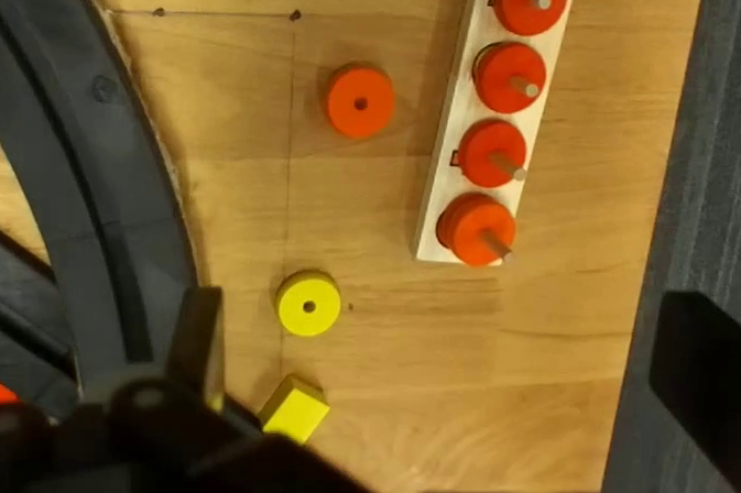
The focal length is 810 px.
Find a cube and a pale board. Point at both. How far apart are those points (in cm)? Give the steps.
Cube: at (297, 409), depth: about 47.1 cm
Pale board: at (480, 34), depth: about 41.9 cm
Gap in the image plane: about 22.8 cm
Depth gap = 47.1 - 41.9 = 5.2 cm
Total distance = sqrt(gap in the image plane^2 + depth gap^2) = sqrt(22.8^2 + 5.2^2) = 23.4 cm
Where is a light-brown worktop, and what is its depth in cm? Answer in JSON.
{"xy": [442, 384], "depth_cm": 50.2}
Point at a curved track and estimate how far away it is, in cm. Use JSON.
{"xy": [62, 98], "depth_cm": 37.0}
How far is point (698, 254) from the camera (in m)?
1.437
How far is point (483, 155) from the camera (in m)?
0.432
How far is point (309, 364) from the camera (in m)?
0.480
